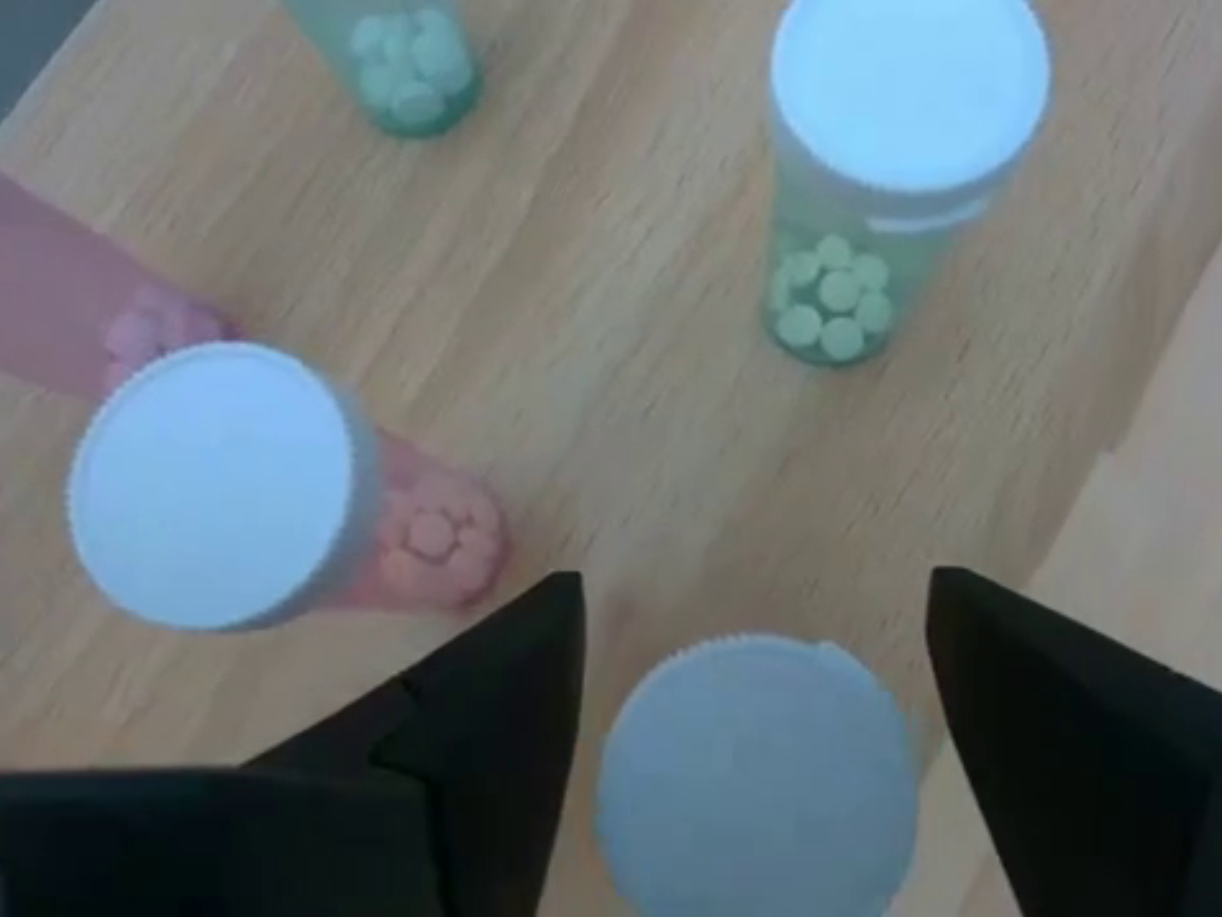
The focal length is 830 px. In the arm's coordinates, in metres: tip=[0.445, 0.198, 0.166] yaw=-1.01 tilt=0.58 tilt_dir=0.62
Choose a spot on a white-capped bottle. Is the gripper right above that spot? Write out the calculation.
White-capped bottle: at (754, 777)
Going straight down, the gripper lands at: (750, 616)
Offset right in the picture ≈ -0.003 m
Offset up in the picture ≈ -0.016 m
Picture right, in the arm's axes = (cos(yaw), sin(yaw)) = (cos(-1.01), sin(-1.01)) = (0.532, -0.847)
Picture up, in the arm's axes = (-sin(yaw), cos(yaw)) = (0.847, 0.532)
Move = offset right * picture right + offset up * picture up = -0.003 * (0.532, -0.847) + (-0.016) * (0.847, 0.532) = (-0.015, -0.006) m
New position = tip + move = (0.445, 0.198) + (-0.015, -0.006) = (0.430, 0.192) m
Length of the move = sqrt((-0.015)^2 + (-0.006)^2) = 0.016 m
Lined up (within 0.02 m)? 0.016 < 0.02, so yes
